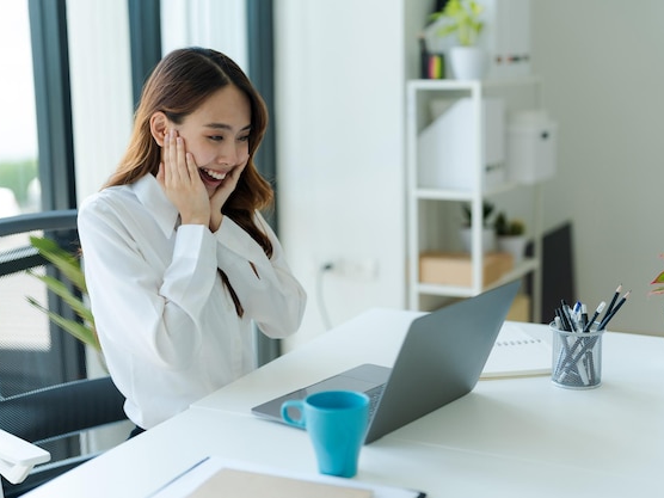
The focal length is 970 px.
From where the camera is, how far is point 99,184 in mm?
2747

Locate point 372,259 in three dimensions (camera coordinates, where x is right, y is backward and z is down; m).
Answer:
(0.14, -3.45, 0.04)

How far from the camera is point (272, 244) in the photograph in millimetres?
2071

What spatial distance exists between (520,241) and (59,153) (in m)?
1.79

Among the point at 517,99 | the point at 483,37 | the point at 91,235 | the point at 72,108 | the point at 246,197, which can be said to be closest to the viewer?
the point at 91,235

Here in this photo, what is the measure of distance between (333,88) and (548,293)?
144 centimetres

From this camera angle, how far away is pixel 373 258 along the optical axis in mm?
3449

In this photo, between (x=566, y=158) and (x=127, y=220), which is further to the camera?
(x=566, y=158)

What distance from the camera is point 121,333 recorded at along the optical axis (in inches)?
69.1

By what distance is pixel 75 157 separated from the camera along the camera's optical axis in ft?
8.70

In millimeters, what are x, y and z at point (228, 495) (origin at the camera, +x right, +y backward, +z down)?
(-126, -1183, 300)

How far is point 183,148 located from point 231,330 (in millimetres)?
366

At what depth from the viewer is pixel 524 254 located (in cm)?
392

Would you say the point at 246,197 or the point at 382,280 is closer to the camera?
the point at 246,197

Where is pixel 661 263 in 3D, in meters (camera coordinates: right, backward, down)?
(1.40, -4.13, 0.06)

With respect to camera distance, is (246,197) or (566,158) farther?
(566,158)

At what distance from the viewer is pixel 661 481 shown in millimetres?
1234

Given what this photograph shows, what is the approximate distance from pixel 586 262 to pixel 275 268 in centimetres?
261

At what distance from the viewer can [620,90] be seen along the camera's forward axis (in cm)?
417

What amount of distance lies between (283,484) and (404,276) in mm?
2209

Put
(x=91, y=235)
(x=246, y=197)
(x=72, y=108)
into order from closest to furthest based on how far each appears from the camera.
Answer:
(x=91, y=235) → (x=246, y=197) → (x=72, y=108)

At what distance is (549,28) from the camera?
421 cm

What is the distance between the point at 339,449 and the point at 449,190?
2166 mm
